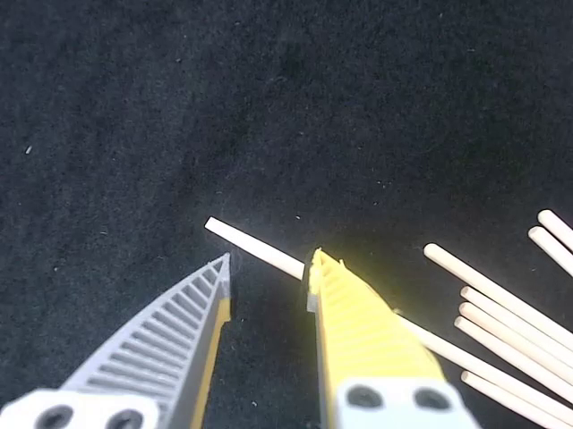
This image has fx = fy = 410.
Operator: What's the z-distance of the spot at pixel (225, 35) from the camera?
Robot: Approximately 0.150 metres.
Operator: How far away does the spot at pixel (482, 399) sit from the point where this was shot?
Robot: That's 0.154 metres.
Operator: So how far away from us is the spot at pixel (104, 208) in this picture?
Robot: That's 0.148 metres.
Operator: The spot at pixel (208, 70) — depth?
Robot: Its depth is about 0.150 metres.
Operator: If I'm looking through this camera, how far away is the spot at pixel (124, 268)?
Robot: Looks like 0.148 metres.
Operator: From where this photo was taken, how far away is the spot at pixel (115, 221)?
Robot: 0.148 metres or so.
